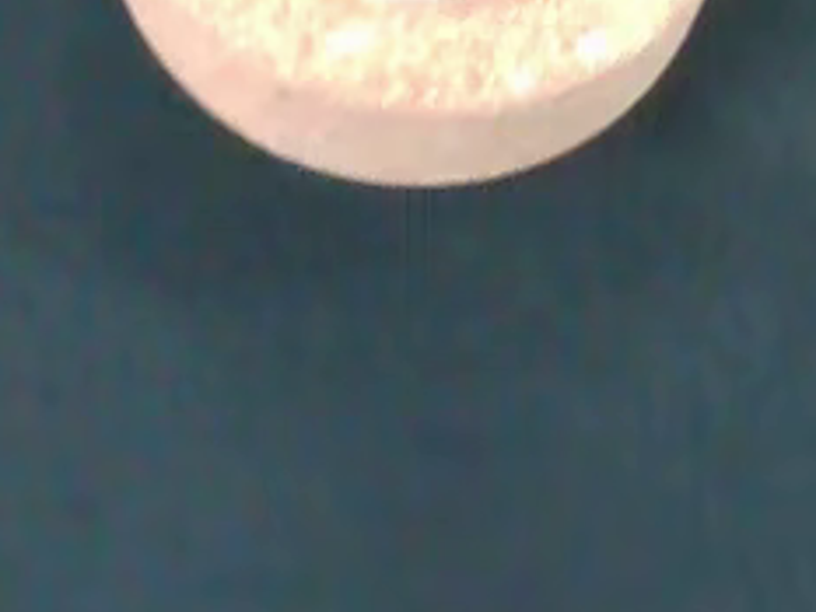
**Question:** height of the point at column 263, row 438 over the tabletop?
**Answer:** It's 0.0 centimetres up.

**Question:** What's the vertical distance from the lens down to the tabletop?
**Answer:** It's 25.5 centimetres up.

